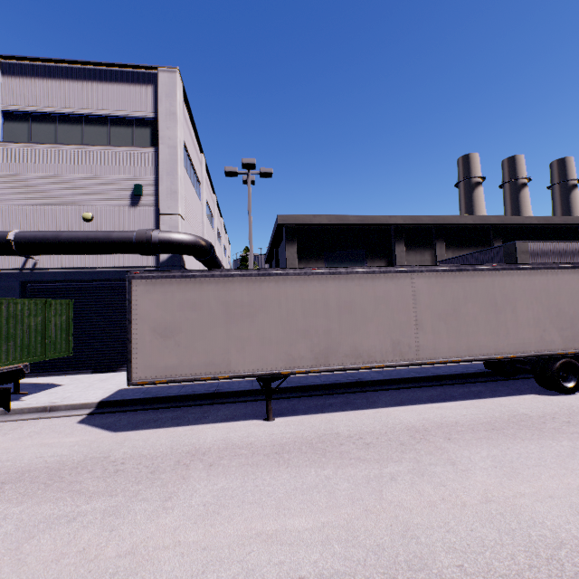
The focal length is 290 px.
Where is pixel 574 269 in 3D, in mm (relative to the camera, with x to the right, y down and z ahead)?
(8922, -638, 9078)

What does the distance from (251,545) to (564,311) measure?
10698 mm

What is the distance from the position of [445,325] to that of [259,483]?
650 centimetres

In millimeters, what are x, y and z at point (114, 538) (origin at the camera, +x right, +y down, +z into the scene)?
(-2331, 3319, 3855)

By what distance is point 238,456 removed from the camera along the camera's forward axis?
5.90m

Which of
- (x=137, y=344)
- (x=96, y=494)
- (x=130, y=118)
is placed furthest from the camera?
(x=130, y=118)

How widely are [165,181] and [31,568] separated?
14.0m

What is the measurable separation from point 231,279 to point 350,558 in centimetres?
590

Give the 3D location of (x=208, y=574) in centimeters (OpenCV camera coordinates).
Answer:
(-92, 322, 328)

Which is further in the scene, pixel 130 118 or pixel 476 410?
pixel 130 118

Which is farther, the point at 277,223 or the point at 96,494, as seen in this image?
the point at 277,223

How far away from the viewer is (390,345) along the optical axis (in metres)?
8.10

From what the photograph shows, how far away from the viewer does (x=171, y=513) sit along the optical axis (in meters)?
4.30

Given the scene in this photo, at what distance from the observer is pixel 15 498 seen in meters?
4.79

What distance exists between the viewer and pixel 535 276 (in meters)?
8.88

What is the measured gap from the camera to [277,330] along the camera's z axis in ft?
25.3

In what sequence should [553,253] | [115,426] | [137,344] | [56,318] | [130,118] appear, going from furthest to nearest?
[553,253] > [130,118] > [56,318] > [115,426] > [137,344]

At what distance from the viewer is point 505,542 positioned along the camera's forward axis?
3553 millimetres

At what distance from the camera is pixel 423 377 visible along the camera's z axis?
10648 millimetres

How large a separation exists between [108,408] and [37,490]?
14.0 feet

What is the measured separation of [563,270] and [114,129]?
19.4 meters

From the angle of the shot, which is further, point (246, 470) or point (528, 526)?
point (246, 470)

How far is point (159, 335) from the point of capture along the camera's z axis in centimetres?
729
